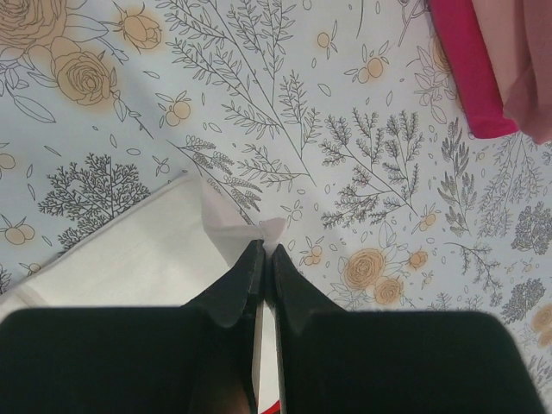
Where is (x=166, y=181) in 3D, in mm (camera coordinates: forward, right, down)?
(209, -63, -18)

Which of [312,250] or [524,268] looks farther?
[524,268]

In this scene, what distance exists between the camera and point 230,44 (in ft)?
0.635

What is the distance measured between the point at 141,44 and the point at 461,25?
0.194 metres

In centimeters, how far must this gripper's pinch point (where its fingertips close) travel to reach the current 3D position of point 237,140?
9.2

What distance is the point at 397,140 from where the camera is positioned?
0.822 ft

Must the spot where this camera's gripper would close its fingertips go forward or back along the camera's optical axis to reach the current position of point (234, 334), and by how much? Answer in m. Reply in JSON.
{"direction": "back", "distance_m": 0.088}

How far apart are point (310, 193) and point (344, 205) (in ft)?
0.102

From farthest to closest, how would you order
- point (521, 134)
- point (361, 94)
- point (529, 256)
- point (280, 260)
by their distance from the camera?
point (529, 256)
point (521, 134)
point (361, 94)
point (280, 260)

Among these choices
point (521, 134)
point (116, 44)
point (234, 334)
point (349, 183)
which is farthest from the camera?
point (521, 134)

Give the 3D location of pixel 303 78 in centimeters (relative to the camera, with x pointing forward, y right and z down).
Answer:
(21.3, 2.1, -8.3)

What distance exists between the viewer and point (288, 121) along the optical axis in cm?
22.0

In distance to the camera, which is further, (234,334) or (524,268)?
(524,268)

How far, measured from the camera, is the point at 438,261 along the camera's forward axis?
0.310 m

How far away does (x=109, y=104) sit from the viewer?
0.608 feet

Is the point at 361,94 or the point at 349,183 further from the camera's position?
the point at 349,183

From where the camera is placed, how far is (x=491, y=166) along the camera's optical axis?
11.38 inches

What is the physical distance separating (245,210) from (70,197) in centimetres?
10.6

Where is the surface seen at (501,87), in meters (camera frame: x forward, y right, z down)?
(0.222, 0.155, -0.082)

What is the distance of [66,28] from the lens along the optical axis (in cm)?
16.8

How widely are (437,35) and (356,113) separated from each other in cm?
7.8

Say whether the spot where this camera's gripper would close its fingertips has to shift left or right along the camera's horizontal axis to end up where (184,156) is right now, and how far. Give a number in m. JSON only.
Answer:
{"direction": "left", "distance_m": 0.051}

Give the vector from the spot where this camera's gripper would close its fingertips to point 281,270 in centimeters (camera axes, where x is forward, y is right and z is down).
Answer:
(-4.0, 0.5, 0.1)

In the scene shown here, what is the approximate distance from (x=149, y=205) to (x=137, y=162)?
0.092ft

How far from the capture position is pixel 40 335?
0.032 m

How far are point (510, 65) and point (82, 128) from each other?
0.259m

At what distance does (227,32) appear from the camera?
0.626 feet
